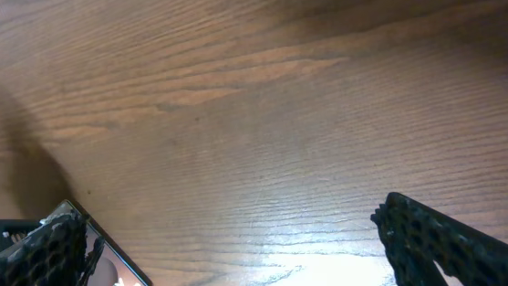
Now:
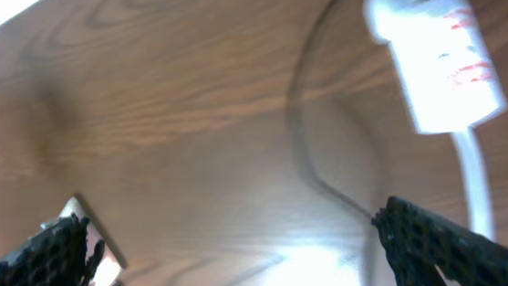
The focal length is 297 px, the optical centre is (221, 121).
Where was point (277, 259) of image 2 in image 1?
hidden
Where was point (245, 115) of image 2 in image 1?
[360, 49]
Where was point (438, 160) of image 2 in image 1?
out of view
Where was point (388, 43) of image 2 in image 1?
out of view
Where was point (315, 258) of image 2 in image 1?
hidden
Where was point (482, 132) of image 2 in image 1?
out of view
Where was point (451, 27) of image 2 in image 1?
out of view
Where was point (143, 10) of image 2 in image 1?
out of view
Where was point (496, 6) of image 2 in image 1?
out of view
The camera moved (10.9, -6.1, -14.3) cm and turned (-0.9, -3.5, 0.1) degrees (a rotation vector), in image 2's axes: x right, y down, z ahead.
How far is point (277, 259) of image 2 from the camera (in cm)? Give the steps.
In image 1: hidden, so can't triangulate
Depth by eye ≈ 37.3 cm
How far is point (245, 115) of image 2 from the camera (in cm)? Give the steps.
In image 1: (360, 49)
Lens distortion: small
Corrected for the turn = (360, 49) rotated by (0.9, 3.5, -0.1) degrees = (383, 41)
Disparity in x = 383 - 245 = 138 px
Pixels from centre = 383 - 221 = 162 px
Depth = (focal length * move right - pixels from centre * move ahead) / disparity = (297 * 10.9 - 162 * (-14.3)) / 138 = (3237.3 - (-2316.6)) / 138 = 5553.9 / 138 = 40.2 cm
